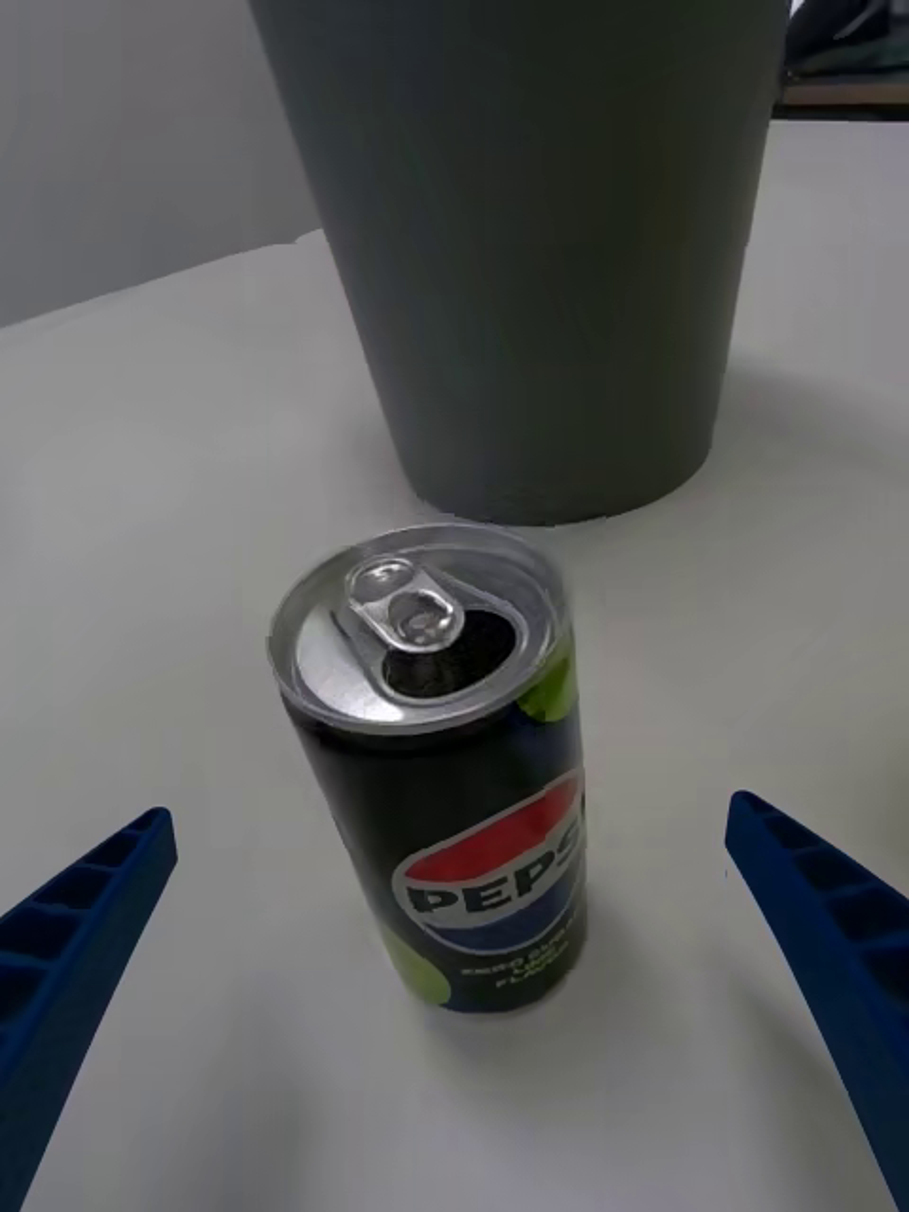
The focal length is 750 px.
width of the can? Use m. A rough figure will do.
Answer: approximately 0.05 m
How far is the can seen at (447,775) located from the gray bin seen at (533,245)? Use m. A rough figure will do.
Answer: approximately 0.20 m
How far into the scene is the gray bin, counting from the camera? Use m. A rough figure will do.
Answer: approximately 0.24 m
